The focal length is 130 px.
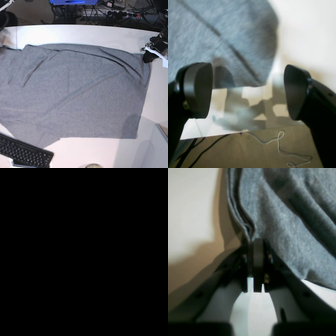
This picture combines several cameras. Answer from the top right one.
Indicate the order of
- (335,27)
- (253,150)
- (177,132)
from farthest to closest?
1. (253,150)
2. (335,27)
3. (177,132)

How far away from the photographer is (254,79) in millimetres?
165

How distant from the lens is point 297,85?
88 mm

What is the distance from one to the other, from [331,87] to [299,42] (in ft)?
0.223

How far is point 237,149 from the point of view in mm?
1102

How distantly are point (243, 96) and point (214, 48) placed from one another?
7.2cm

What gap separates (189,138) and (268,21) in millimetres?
207

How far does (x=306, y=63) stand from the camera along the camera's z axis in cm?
15.5

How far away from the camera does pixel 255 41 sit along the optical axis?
0.500 feet

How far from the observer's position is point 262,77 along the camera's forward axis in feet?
0.538

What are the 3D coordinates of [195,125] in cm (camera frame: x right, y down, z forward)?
(-8.8, 6.5, 19.6)

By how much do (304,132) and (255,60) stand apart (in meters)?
1.012

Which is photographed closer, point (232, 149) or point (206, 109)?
point (206, 109)

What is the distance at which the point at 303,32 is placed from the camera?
14.6 centimetres

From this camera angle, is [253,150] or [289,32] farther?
[253,150]

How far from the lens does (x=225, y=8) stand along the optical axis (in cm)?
14.4

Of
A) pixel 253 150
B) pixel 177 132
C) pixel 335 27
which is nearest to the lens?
pixel 177 132

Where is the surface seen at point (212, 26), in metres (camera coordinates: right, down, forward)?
(-0.047, -0.068, 0.150)

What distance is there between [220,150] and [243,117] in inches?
44.18

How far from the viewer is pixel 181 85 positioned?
74 mm

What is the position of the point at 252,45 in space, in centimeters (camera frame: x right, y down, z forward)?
(0.0, -4.6, 15.4)

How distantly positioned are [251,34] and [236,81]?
0.061 metres
